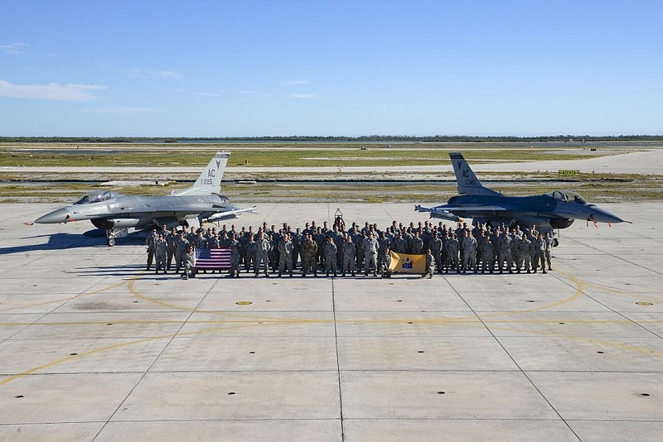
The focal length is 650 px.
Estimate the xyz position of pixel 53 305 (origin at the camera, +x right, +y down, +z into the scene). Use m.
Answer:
(-7.14, 2.18, 16.66)

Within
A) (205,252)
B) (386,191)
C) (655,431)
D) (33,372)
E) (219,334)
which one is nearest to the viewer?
(655,431)

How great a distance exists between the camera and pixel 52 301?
56.1 feet

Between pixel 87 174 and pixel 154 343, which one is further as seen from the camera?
pixel 87 174

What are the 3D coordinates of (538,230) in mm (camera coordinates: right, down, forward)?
(8435, 389, 26453)

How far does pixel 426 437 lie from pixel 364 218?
81.5 ft

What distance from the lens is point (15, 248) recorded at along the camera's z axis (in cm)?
2536

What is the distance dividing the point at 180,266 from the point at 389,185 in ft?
119

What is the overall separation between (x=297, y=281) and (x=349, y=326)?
5093mm

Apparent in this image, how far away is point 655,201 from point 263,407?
39953 mm

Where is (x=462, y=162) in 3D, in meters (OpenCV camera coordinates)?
(6.32, -2.81, 31.22)

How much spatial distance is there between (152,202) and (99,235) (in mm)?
2925

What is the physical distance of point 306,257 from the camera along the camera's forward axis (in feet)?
66.0

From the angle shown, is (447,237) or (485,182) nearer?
(447,237)

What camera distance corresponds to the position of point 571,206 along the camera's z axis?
25109 mm

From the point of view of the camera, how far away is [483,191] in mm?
30266

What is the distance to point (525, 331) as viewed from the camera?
47.1 feet

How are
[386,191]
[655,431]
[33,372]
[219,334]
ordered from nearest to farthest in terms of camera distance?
[655,431] < [33,372] < [219,334] < [386,191]

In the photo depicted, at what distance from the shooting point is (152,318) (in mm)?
15422

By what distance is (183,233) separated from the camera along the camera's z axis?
2050cm

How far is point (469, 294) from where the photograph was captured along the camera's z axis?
17969mm

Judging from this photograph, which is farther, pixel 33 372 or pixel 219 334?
pixel 219 334

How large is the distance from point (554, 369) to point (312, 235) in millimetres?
10349
